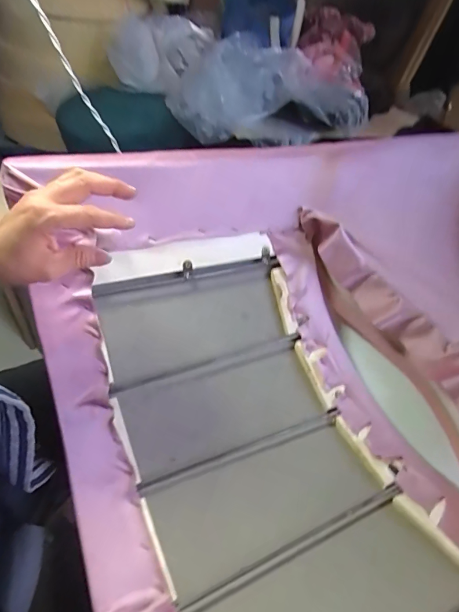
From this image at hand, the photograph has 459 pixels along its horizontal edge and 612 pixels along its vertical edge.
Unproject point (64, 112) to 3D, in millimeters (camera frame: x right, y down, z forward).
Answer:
(-403, -472, 964)

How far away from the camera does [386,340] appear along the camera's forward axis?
616mm

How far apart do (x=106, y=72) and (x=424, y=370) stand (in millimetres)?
1015

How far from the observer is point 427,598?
346mm

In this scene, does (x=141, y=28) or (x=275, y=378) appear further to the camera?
(x=141, y=28)

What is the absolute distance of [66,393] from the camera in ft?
1.432

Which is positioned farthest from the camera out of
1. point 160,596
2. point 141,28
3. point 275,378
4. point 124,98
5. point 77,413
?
point 124,98

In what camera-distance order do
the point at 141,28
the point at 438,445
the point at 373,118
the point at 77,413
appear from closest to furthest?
1. the point at 77,413
2. the point at 438,445
3. the point at 141,28
4. the point at 373,118

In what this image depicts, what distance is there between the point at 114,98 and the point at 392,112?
886 mm

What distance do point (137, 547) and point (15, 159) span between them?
38.6cm

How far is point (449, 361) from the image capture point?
0.538 m

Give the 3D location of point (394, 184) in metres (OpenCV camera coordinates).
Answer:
(0.241, -0.177, 0.575)

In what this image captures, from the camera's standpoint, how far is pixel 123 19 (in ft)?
3.082

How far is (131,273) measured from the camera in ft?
1.570

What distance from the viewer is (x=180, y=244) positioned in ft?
1.618

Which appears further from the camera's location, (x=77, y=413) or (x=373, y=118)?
(x=373, y=118)

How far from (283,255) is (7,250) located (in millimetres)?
363

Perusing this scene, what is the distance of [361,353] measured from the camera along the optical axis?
0.659 meters

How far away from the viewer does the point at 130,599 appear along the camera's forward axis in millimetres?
341

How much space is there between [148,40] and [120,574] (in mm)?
1086

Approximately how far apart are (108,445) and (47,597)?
12.24 inches

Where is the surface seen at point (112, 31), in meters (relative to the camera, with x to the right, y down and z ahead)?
(-0.284, -0.665, 0.959)

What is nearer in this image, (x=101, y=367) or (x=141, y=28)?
(x=101, y=367)
